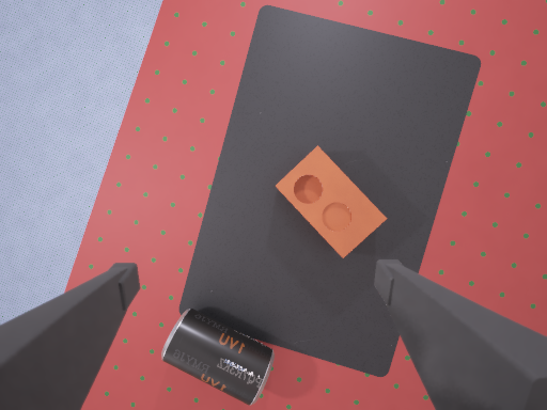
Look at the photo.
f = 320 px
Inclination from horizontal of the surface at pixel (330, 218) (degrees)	0
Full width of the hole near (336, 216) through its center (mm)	33
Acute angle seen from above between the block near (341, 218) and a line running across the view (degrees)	47
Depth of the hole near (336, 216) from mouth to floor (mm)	4
